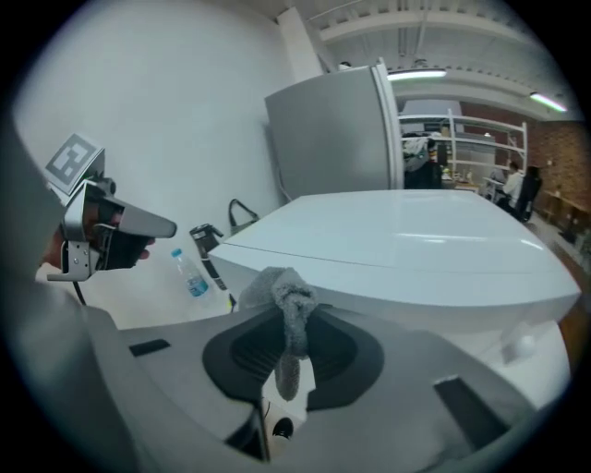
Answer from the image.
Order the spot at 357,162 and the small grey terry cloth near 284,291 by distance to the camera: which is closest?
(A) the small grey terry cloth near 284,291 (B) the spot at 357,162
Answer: A
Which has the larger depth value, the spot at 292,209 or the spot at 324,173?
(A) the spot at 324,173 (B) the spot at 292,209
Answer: A
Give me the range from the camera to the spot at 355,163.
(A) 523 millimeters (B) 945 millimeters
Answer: A
